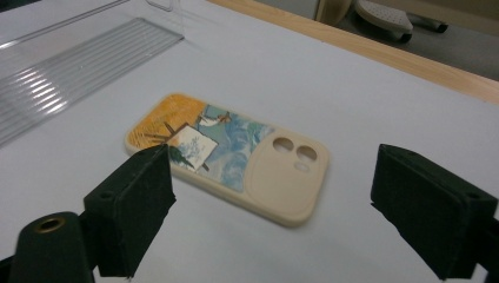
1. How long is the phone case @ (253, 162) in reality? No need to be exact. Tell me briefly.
Probably 16 centimeters.
